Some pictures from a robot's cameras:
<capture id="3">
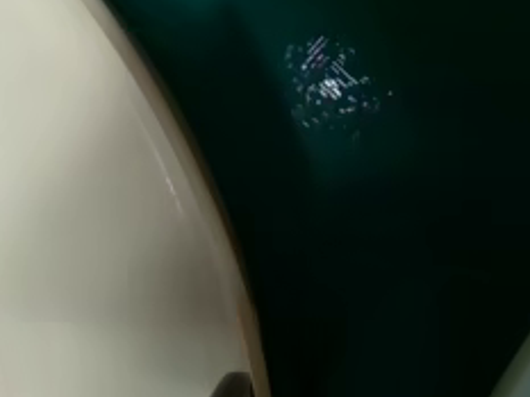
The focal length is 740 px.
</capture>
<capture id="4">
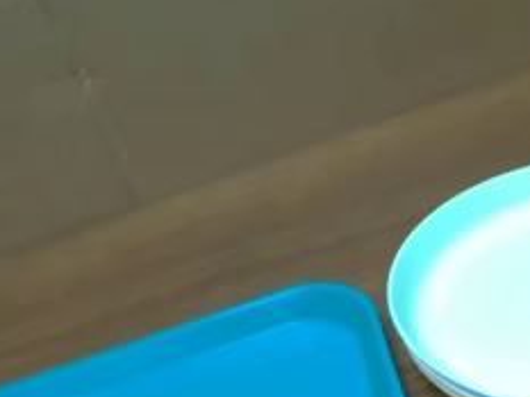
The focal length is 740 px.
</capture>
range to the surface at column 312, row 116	0.627 metres
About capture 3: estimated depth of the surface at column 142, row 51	0.098 metres
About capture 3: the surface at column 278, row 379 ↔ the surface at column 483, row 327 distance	0.029 metres
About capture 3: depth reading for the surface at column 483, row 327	0.097 metres
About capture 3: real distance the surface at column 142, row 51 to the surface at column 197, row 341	0.042 metres
